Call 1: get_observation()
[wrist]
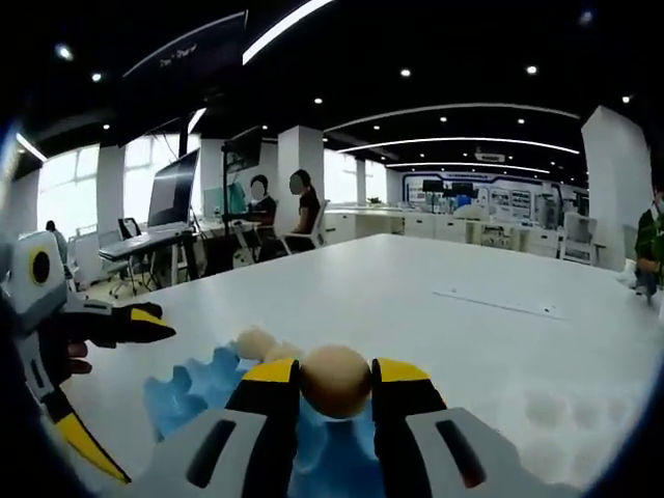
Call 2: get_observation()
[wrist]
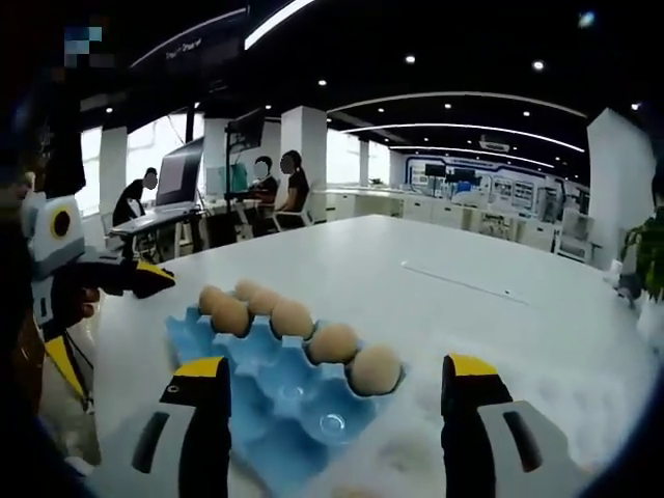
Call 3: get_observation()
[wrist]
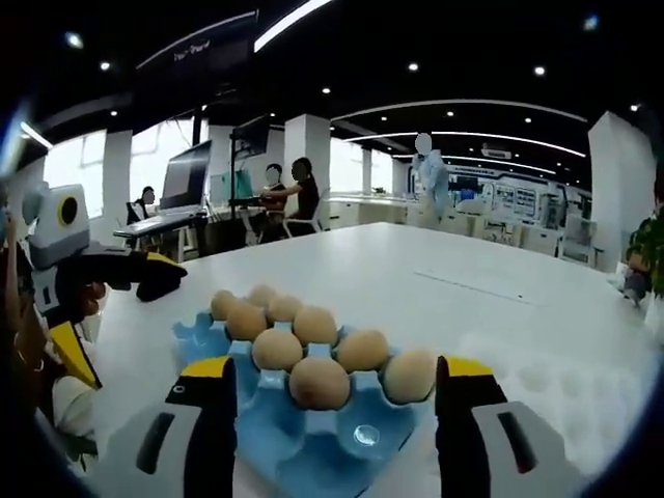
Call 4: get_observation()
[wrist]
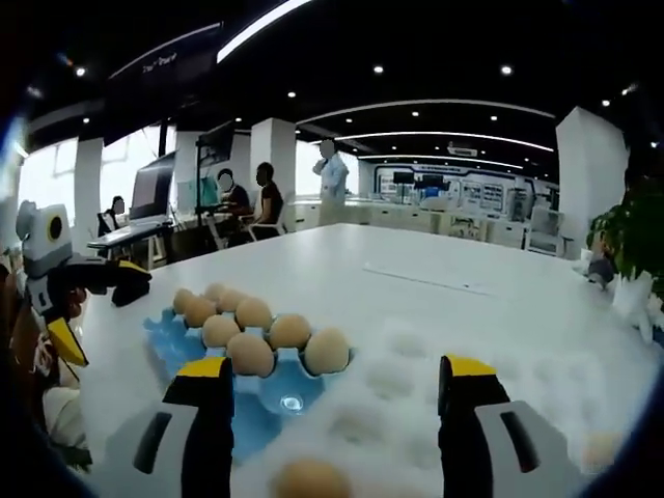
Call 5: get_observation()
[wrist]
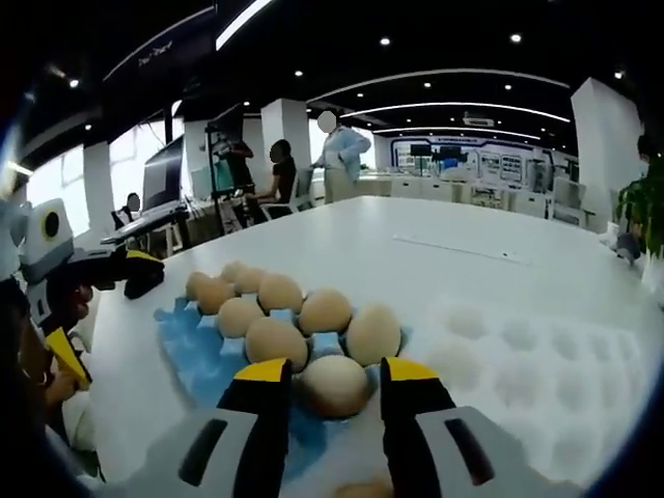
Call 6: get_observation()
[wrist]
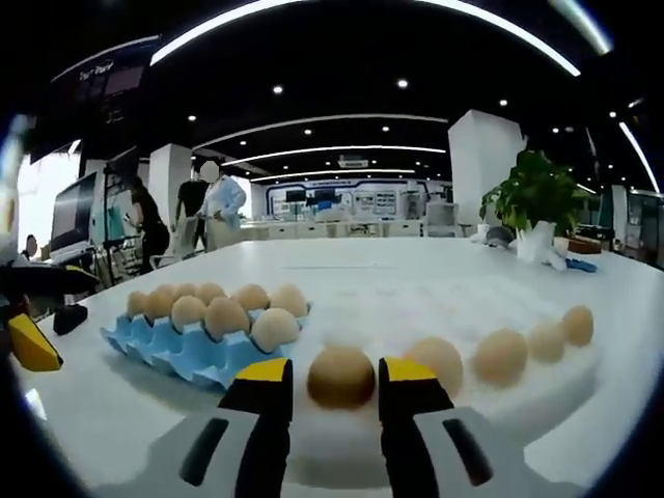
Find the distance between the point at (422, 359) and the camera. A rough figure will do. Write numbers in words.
One hundred six millimetres
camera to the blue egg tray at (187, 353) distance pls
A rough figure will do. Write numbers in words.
One hundred forty-one millimetres
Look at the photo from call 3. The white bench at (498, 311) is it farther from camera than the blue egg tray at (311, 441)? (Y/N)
Y
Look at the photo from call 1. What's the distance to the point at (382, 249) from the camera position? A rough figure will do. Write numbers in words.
Seven hundred seventy-one millimetres
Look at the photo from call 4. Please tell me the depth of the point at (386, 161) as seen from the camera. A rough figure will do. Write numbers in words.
Five thousand nine hundred eighteen millimetres
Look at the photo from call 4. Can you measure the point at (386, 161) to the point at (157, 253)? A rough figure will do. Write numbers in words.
Six thousand one hundred seventy-nine millimetres
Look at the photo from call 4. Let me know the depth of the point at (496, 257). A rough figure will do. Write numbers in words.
Six hundred sixteen millimetres
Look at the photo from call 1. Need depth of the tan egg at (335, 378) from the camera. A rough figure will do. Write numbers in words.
Ninety millimetres
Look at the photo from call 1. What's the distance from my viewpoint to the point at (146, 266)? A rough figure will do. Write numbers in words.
One thousand five hundred fifty-four millimetres
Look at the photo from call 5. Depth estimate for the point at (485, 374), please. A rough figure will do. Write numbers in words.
One hundred four millimetres
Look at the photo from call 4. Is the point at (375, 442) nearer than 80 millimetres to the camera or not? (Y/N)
N
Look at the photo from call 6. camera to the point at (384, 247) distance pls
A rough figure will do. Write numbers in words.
Eight hundred thirty-four millimetres
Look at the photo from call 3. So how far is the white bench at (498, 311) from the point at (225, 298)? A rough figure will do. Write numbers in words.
Four hundred millimetres
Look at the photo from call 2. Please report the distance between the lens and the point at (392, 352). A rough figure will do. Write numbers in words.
One hundred fifty-four millimetres
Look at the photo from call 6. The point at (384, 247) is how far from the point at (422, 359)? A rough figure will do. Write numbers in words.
Seven hundred forty-seven millimetres
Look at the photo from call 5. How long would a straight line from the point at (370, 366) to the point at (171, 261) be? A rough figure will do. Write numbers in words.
Five hundred forty-five millimetres
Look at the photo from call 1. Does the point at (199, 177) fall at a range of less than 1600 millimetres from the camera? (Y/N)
N
